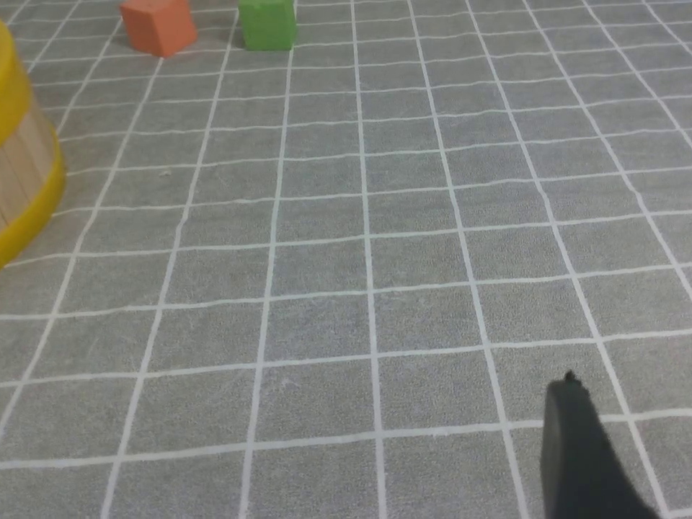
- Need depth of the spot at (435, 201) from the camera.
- Its depth is about 35.5 cm.
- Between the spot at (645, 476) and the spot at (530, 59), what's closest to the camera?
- Looks like the spot at (645, 476).
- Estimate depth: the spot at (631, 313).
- I'd say 28.4 cm.
